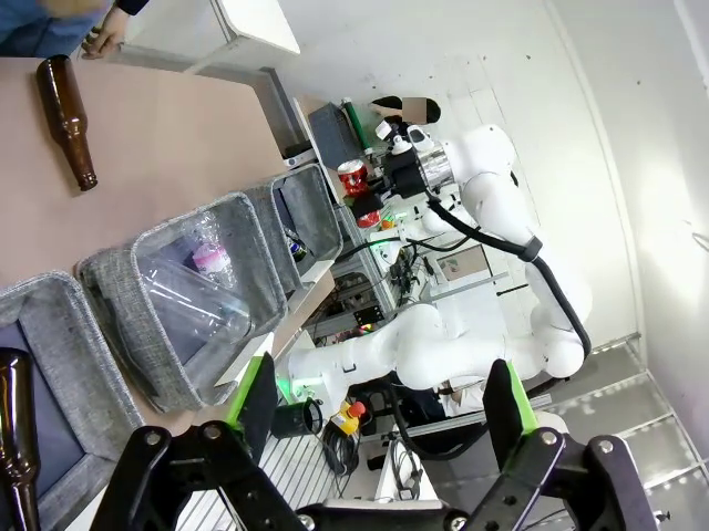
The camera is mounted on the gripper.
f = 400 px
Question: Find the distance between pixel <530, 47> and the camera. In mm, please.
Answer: That's 2496 millimetres.

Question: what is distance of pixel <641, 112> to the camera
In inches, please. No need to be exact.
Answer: It's 78 inches away.

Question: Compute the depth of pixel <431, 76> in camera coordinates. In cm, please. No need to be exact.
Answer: 277 centimetres from the camera.

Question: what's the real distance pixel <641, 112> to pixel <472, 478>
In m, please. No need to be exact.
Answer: My estimate is 3.01 metres.

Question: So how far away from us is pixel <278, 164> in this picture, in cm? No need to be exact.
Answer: About 101 centimetres from the camera.

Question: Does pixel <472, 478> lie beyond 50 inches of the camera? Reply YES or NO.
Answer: YES

